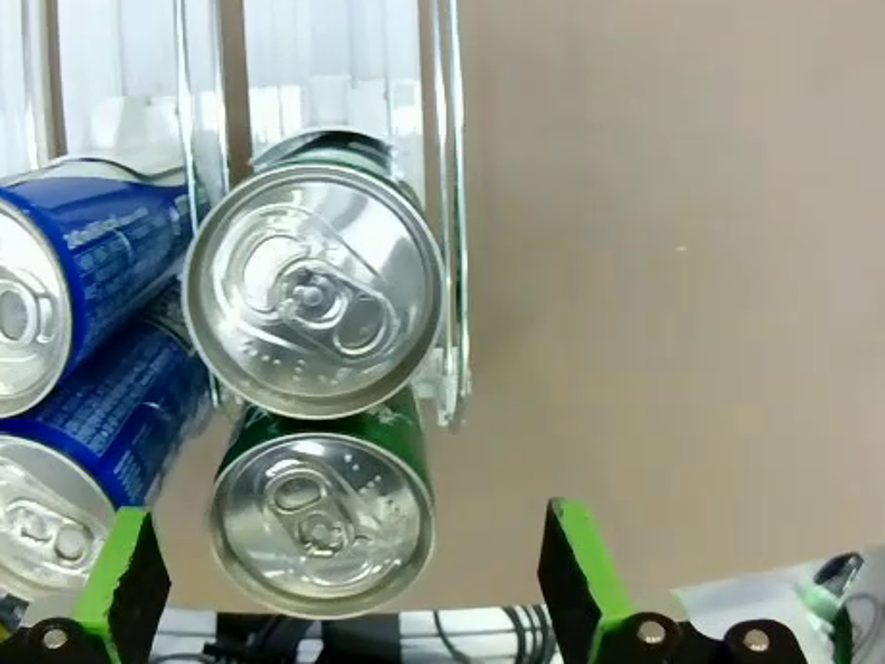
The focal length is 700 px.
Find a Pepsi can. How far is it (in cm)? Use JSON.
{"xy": [14, 276], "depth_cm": 13.5}
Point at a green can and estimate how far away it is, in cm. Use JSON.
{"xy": [322, 510], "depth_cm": 14.7}
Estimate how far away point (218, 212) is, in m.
0.131
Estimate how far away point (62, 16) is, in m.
0.244
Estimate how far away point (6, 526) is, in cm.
15.0
